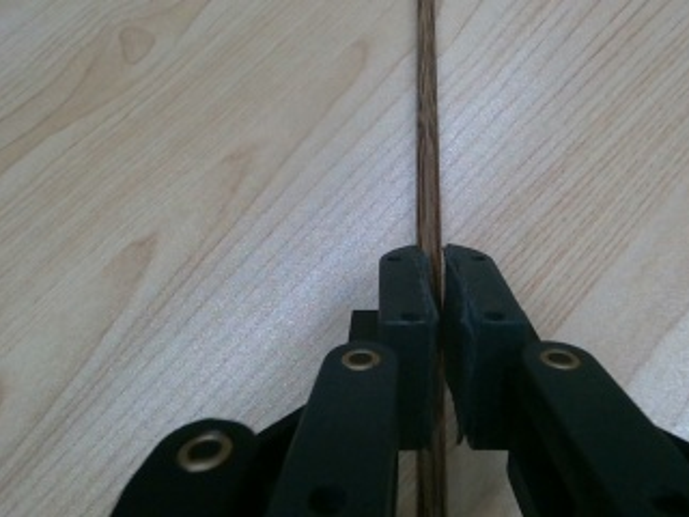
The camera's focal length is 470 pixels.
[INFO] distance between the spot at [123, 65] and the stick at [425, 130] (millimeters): 98
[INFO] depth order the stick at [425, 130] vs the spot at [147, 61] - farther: spot at [147, 61]
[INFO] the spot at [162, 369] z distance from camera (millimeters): 119
